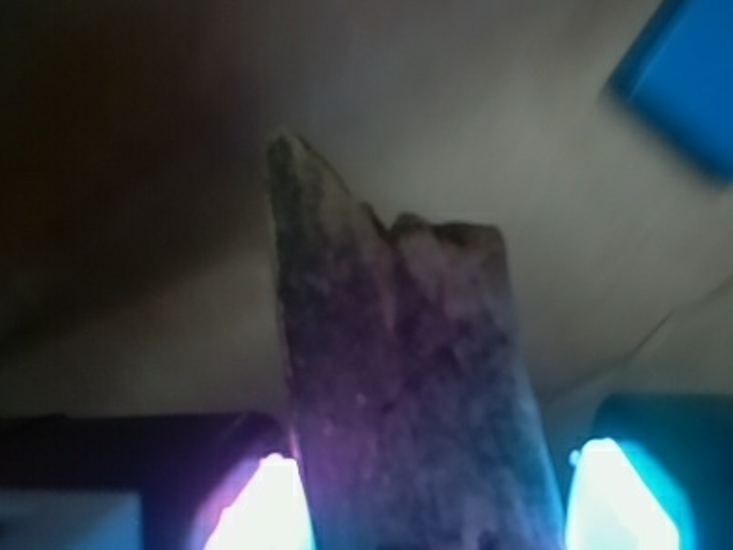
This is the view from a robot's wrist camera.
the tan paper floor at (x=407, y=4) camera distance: 10.0 centimetres
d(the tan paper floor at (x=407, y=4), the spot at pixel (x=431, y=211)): 3.5 centimetres
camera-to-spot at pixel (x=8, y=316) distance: 10.6 centimetres
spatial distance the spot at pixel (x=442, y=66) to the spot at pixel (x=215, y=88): 3.9 centimetres
